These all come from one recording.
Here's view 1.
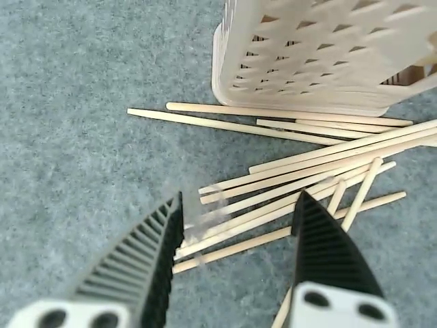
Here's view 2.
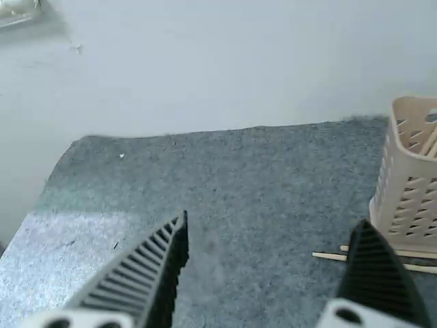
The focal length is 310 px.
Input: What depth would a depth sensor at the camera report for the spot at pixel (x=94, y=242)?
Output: Close to 40.6 centimeters.
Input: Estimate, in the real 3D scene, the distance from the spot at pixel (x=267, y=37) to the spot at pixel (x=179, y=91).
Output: Around 16.6 centimeters, point to point.
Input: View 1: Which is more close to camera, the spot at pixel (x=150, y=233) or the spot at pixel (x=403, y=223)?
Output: The spot at pixel (x=150, y=233) is nearer the lens.
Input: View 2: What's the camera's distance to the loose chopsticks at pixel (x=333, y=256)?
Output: Roughly 32.2 centimeters from the viewpoint.
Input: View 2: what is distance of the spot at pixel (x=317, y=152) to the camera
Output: The depth is 40.1 centimeters.
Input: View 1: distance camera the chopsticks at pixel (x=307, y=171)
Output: That's 20.6 centimeters.
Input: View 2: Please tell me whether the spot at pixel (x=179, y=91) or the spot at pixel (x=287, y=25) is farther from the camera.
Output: The spot at pixel (x=179, y=91) is further away.
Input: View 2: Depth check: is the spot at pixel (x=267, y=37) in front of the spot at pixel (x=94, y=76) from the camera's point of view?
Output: Yep.
